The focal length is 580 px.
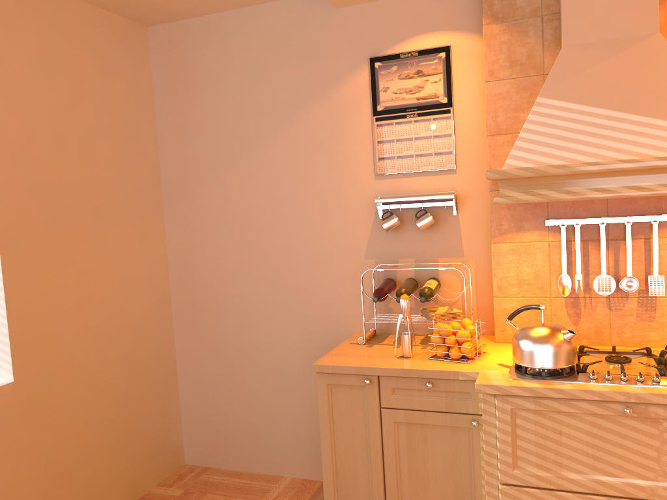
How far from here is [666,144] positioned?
2.01 m

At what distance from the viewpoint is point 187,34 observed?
335cm

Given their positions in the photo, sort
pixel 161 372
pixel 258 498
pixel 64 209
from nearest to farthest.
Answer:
pixel 64 209
pixel 258 498
pixel 161 372

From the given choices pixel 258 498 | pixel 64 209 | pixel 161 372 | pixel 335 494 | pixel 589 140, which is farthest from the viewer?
pixel 161 372

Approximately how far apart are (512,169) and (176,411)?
2553 millimetres

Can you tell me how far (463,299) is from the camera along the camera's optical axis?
2.94 meters

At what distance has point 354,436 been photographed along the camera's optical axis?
102 inches

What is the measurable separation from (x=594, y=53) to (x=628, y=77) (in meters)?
0.18

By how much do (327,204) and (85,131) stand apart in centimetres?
130

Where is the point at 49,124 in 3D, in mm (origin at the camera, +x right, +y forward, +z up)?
(-1350, 2743, 598)

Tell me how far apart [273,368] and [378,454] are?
102 centimetres

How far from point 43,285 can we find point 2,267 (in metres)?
0.23

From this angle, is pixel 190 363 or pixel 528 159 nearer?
pixel 528 159

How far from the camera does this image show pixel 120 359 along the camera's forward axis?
3.15 meters

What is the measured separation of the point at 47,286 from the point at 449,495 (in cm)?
204

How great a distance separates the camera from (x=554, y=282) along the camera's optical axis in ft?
8.63

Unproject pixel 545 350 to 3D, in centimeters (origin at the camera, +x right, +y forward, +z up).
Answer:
(79, 216, -38)

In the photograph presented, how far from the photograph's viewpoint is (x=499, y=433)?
7.17 ft

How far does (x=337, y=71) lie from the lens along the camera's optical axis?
3053mm

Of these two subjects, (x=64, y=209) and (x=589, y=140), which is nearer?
(x=589, y=140)

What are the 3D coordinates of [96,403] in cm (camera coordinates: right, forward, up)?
(-122, 297, -79)

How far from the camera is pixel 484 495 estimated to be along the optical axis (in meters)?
2.38

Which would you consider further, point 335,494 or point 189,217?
point 189,217
